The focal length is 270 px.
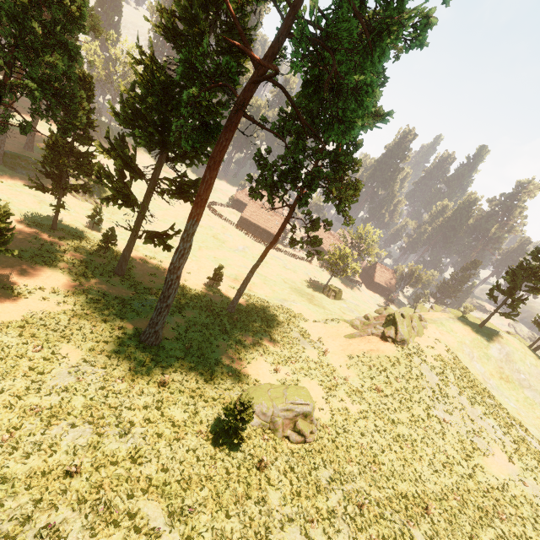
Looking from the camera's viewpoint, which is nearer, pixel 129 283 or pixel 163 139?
pixel 163 139

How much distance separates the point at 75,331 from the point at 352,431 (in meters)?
21.5

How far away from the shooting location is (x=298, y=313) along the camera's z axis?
38688 mm

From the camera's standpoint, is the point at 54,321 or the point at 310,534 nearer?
the point at 310,534

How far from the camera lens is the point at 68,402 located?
14.0 meters

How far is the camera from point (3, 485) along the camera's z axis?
10234 millimetres

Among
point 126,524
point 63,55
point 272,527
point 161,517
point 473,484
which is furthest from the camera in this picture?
point 473,484

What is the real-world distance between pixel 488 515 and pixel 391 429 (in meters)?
6.72

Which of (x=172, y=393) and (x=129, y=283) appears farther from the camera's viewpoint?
(x=129, y=283)

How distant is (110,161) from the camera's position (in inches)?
2430

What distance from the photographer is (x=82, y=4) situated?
16.7 meters

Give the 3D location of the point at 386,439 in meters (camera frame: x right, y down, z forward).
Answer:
(8.89, 12.87, 20.55)

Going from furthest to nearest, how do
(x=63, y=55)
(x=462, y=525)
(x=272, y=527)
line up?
(x=63, y=55) → (x=462, y=525) → (x=272, y=527)

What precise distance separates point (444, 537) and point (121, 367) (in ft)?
70.1

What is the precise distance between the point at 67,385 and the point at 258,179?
20143mm

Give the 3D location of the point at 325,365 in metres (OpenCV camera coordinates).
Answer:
(5.57, 9.65, 27.20)

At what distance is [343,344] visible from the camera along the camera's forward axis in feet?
105

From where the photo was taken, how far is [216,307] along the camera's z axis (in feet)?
103

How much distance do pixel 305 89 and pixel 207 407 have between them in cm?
2287

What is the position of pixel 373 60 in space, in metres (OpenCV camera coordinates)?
(4.74, -9.61, 12.38)

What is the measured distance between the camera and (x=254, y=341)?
27797 millimetres

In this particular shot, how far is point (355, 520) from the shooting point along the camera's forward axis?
45.3ft

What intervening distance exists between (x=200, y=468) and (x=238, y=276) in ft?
107
